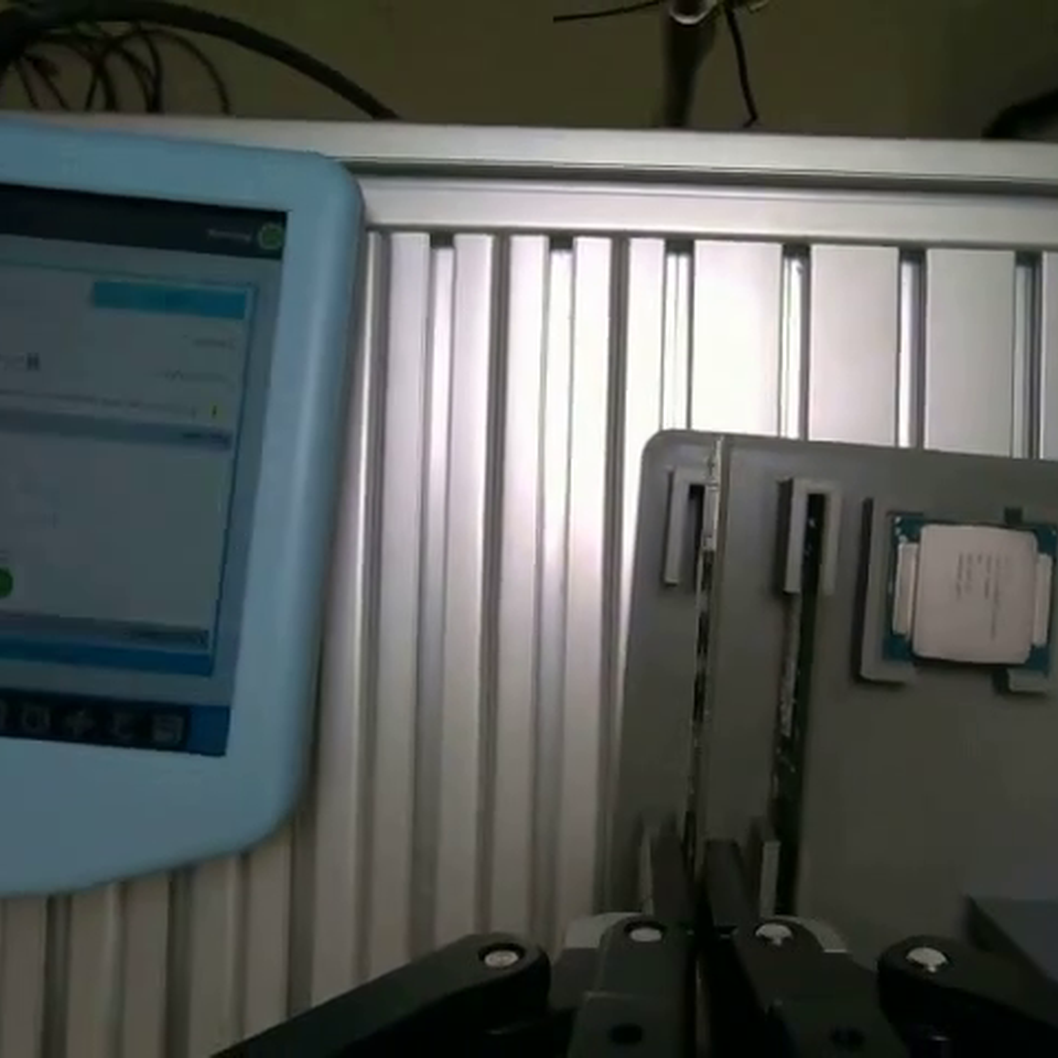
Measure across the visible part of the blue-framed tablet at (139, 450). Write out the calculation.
True span ≈ 21.7 cm
Endpoints: (139, 137), (139, 871)
Span in the image = 871 − 137 = 734 px
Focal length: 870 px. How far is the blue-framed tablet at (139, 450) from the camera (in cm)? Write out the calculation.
Distance = focal length × true span / span in the image = 870 × 21.7 / 734 = 25.7 cm
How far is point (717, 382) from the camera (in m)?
0.292
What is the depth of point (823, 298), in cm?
29.3
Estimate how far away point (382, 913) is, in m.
0.287
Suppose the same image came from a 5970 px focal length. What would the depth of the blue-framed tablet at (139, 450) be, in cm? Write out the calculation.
Distance = focal length × true span / span in the image = 5970 × 21.7 / 734 = 176.5 cm
